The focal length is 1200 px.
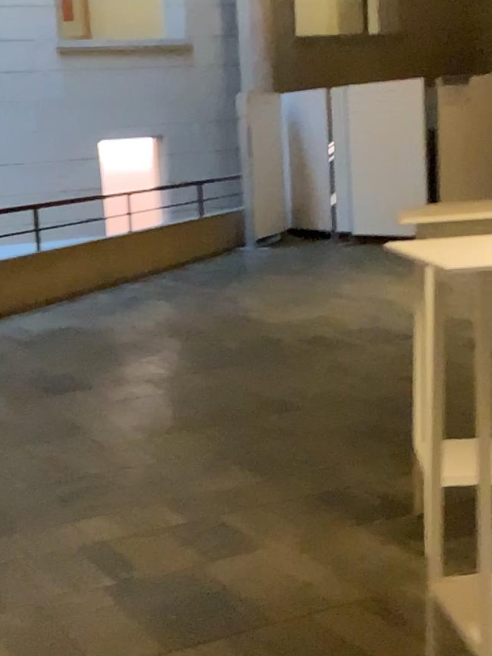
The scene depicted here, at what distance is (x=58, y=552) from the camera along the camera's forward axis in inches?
170

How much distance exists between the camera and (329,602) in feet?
12.2

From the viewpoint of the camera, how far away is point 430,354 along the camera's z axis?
120 inches

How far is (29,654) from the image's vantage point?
3.49 metres

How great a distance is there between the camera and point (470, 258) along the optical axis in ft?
8.96

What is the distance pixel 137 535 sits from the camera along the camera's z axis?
14.6 ft

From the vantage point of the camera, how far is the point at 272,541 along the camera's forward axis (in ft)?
14.0

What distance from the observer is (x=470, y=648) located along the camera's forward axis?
2.76 metres
